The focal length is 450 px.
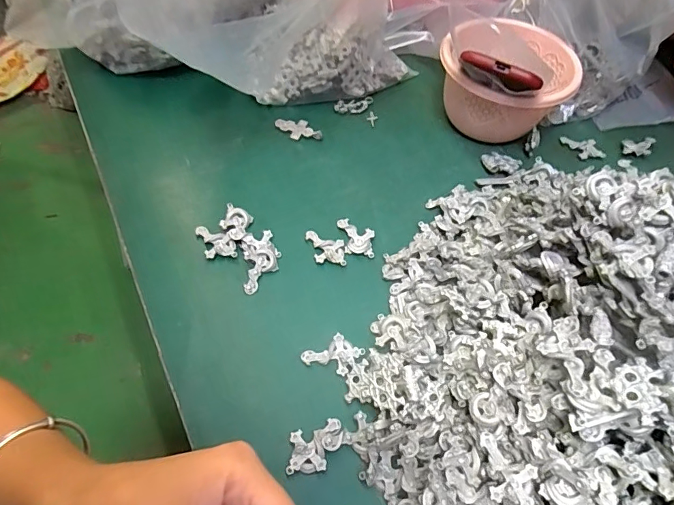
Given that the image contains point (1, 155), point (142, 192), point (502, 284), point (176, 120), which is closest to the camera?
point (502, 284)

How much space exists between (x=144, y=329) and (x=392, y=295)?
94.7cm

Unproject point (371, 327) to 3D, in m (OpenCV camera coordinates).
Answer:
(0.031, 0.066, 0.396)

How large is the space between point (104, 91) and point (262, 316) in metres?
0.38

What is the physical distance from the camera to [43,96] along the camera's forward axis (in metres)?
1.53

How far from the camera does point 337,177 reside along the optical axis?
0.49 m

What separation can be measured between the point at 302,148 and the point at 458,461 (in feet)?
1.18

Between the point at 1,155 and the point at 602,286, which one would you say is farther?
the point at 1,155

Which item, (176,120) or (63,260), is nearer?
(176,120)

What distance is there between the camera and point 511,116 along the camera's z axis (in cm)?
48.1

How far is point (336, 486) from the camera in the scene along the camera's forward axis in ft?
1.06

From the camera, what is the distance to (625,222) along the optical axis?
0.32 meters

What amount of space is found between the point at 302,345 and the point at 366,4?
40.0 cm

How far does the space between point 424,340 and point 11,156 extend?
5.209ft

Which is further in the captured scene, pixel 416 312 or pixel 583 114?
pixel 583 114

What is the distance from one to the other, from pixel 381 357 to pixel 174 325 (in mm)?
179

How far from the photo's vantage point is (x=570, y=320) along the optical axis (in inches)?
12.38

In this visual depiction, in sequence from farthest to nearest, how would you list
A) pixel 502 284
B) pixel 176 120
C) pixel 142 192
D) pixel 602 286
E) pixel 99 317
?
pixel 99 317 → pixel 176 120 → pixel 142 192 → pixel 502 284 → pixel 602 286

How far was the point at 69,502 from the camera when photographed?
19.5cm

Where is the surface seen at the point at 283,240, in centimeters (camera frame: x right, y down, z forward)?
(-5.4, -1.2, 44.5)

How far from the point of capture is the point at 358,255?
0.44 meters

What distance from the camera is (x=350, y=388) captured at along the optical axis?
358mm

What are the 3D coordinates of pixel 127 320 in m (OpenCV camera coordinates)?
(-0.553, 0.181, 1.166)
